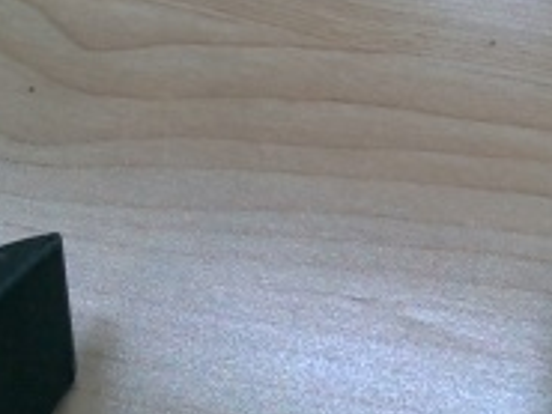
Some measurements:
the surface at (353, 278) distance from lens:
4in
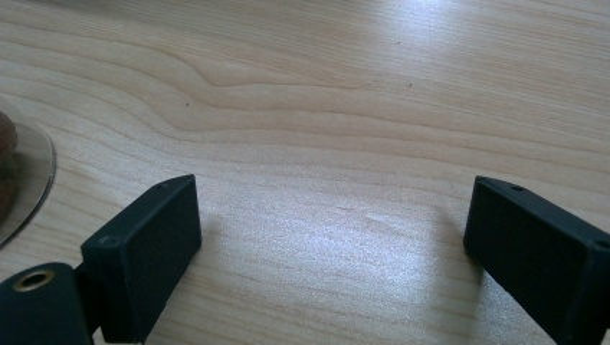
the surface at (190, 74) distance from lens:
5in
